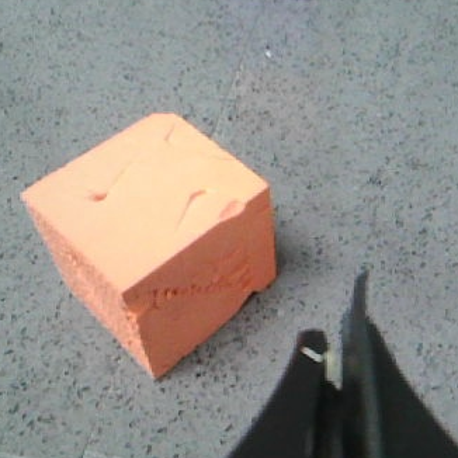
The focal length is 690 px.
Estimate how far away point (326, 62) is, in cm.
38.5
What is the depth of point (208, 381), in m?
0.260
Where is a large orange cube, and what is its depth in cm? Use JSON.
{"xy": [155, 222], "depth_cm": 23.3}
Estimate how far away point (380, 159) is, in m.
0.337
